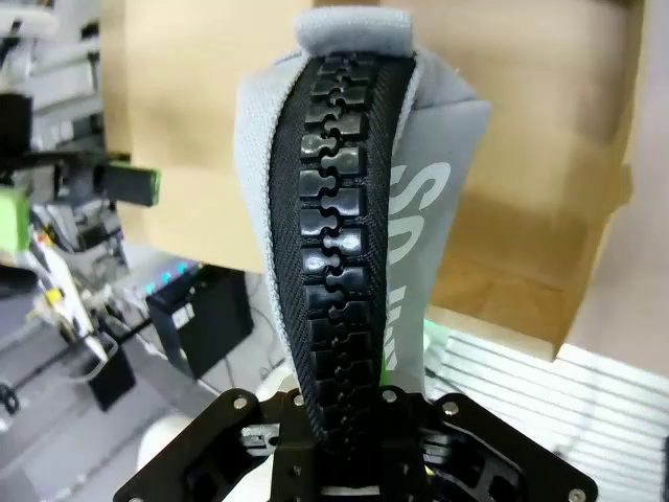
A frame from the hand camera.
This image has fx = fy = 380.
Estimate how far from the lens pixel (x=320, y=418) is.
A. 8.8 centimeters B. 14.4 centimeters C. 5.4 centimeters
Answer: A
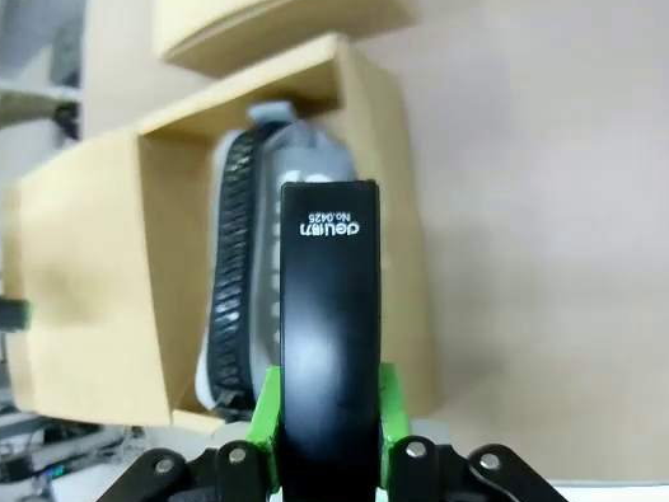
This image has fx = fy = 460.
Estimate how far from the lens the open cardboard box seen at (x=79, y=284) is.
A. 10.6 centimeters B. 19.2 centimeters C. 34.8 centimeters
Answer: C
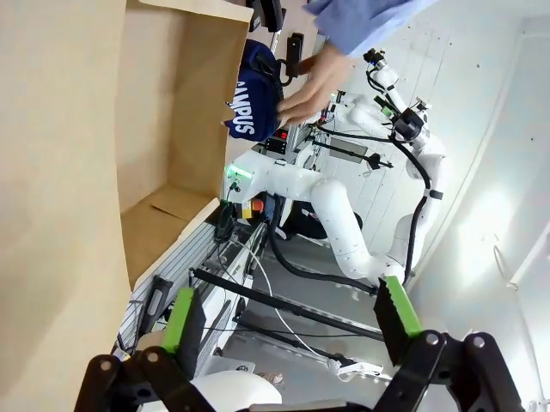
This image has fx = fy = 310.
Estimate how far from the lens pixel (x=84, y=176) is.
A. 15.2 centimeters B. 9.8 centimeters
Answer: A
